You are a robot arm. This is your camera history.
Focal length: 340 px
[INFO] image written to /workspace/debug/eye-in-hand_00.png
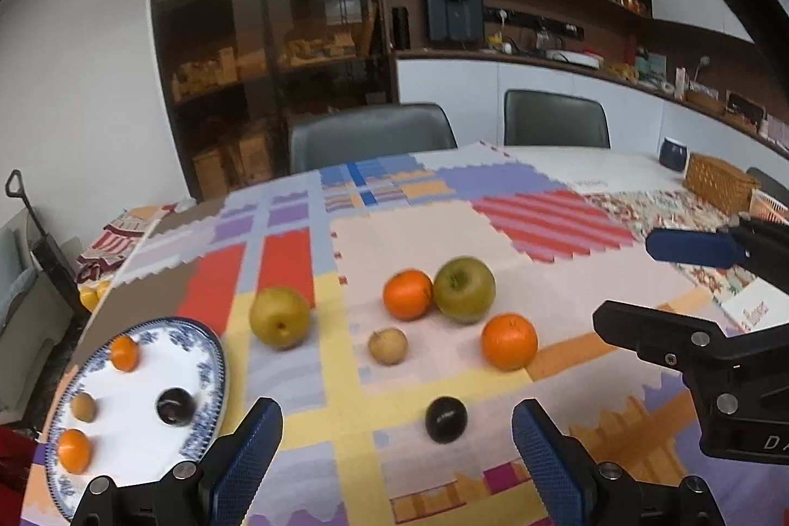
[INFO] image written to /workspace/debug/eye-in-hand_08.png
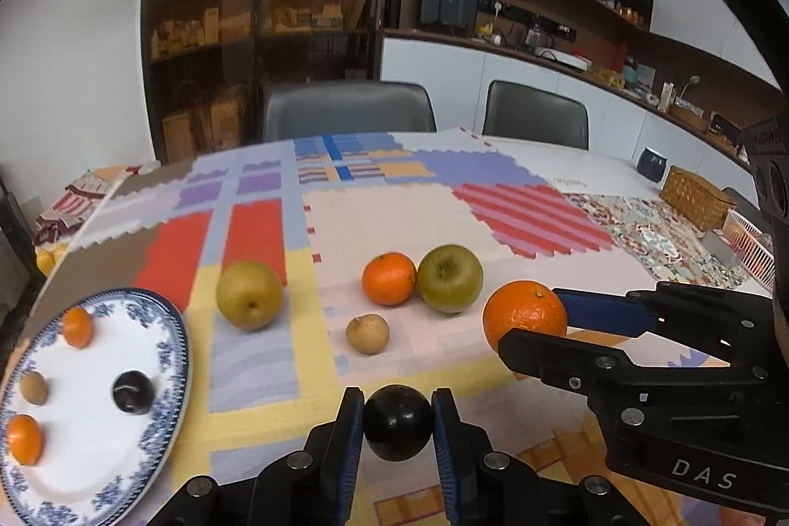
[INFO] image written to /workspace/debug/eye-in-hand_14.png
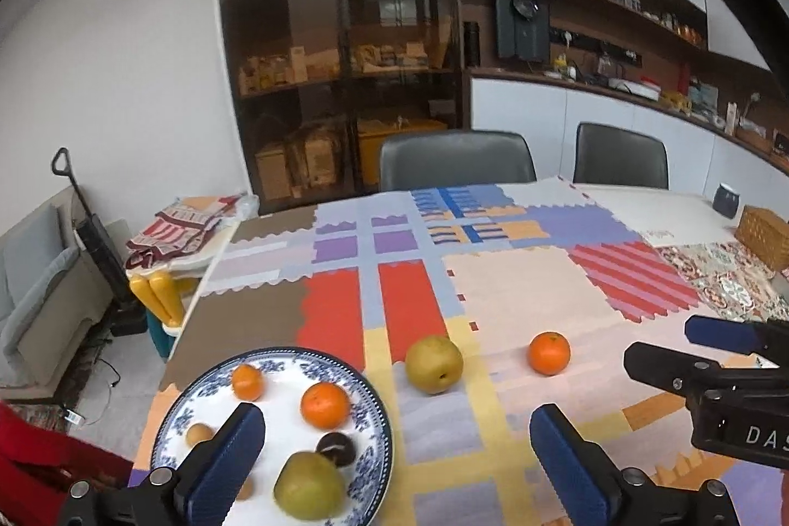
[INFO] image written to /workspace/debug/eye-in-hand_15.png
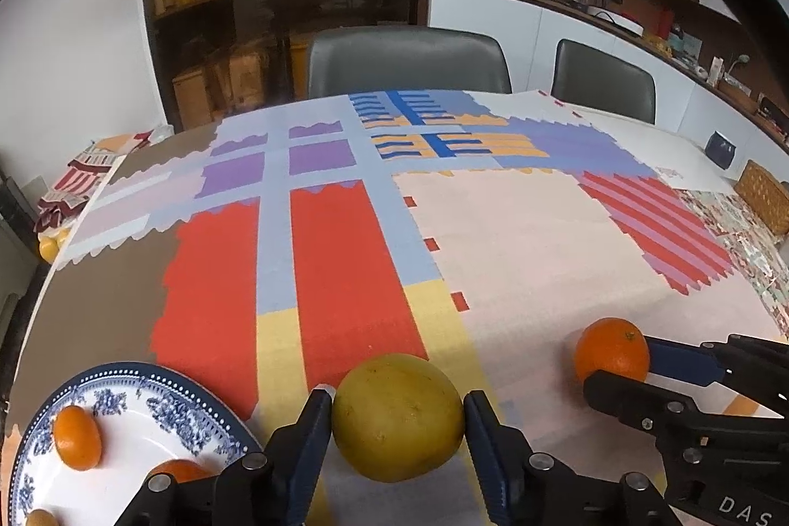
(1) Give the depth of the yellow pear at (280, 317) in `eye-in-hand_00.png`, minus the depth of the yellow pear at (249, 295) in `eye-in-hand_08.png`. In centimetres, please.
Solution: 3.2
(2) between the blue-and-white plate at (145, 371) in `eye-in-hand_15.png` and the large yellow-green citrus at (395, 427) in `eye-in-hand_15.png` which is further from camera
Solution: blue-and-white plate
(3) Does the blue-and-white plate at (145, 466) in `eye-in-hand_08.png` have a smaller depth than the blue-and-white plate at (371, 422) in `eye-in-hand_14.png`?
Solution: yes
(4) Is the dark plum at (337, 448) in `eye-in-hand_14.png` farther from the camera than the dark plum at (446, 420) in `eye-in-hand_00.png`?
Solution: yes
